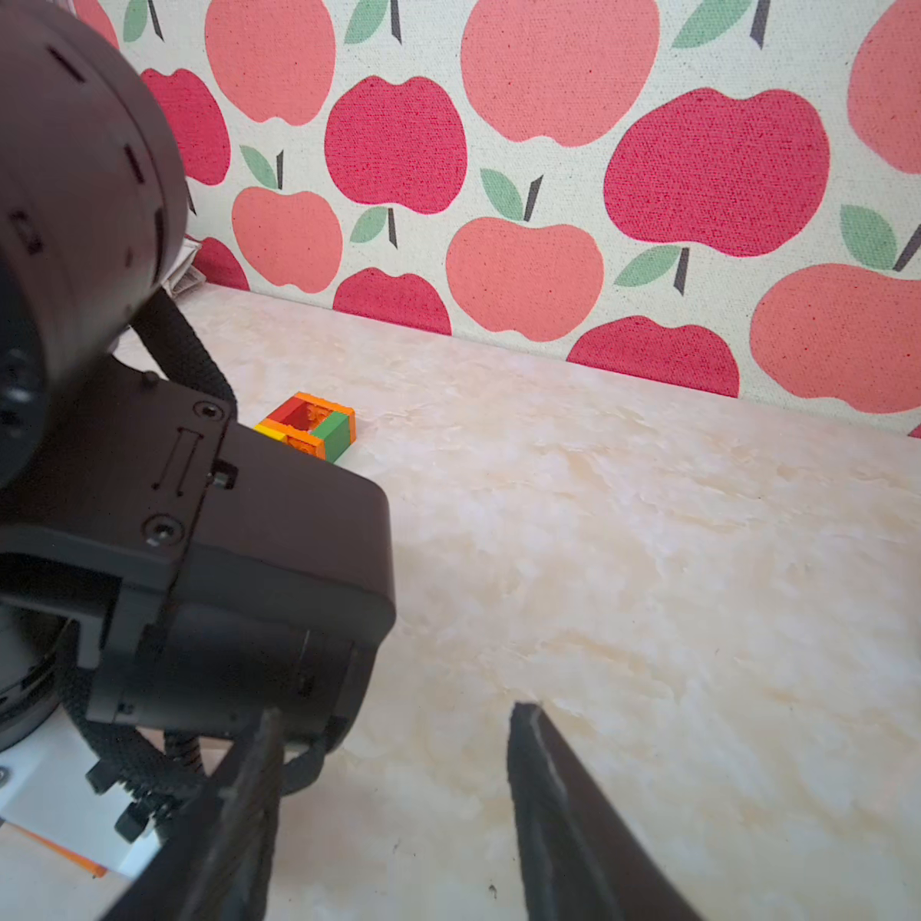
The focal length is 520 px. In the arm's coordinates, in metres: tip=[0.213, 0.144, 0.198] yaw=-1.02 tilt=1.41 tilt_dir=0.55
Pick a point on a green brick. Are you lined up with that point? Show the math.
Green brick: pixel (333, 430)
Going straight down, the gripper lands: below the picture
Error right in the picture ≈ -0.052 m
Error up in the picture ≈ 0.326 m
Picture right, in the arm's axes = (cos(yaw), sin(yaw)) = (cos(-1.02), sin(-1.02)) = (0.523, -0.852)
Picture up, in the arm's axes = (-sin(yaw), cos(yaw)) = (0.852, 0.523)
Move = error right × picture right + error up × picture up = -0.052 × (0.523, -0.852) + 0.326 × (0.852, 0.523) = (0.251, 0.215) m
Goal = tip + move = (0.213, 0.144) + (0.251, 0.215) = (0.464, 0.359) m
Distance to move = √(0.251² + 0.215²) = 0.330 m
Lined up (within 0.02 m)? 0.330 ≥ 0.02, so no
